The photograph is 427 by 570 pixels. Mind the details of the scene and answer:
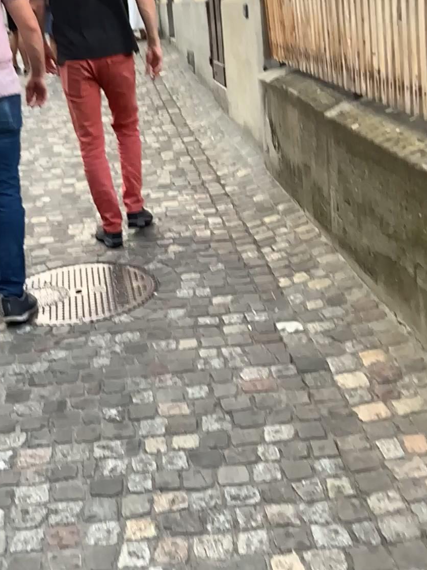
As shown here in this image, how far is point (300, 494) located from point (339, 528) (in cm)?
17

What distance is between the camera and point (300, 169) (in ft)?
14.5

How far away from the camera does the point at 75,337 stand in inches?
130

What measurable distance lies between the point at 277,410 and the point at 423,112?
1.12 metres

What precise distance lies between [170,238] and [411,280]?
163cm

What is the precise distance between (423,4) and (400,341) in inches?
46.0

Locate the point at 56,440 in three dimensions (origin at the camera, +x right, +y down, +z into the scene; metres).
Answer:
(-0.51, 0.50, 2.61)

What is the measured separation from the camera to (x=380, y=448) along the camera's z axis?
248 centimetres

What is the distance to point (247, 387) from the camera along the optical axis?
9.40 ft

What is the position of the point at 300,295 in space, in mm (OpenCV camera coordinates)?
(372, 45, 3529)

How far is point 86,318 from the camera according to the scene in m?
3.48

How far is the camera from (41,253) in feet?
14.0

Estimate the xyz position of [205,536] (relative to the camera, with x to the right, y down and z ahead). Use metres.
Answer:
(-0.02, 0.66, 2.17)

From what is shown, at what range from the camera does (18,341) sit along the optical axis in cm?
330

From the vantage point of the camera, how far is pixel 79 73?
3977mm

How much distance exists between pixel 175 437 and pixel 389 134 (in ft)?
4.51

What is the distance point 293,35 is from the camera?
4502mm
